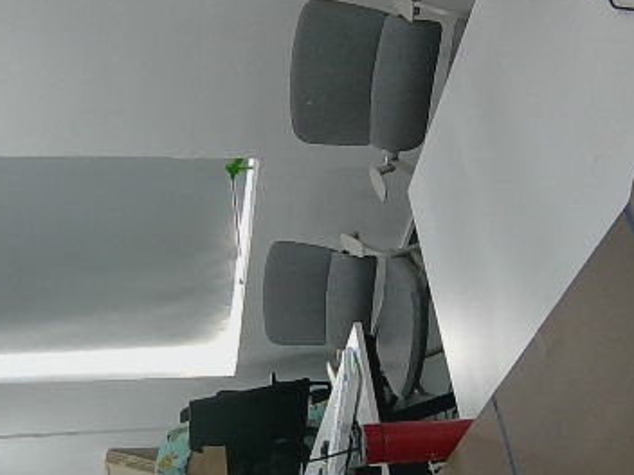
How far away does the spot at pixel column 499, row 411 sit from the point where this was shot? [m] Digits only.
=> 1.09
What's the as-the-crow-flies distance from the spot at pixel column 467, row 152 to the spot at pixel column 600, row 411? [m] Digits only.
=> 0.72
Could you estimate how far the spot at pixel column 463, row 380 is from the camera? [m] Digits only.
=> 1.50
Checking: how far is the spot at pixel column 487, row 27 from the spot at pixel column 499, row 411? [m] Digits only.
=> 0.66
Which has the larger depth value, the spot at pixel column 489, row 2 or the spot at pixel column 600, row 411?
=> spot at pixel column 489, row 2
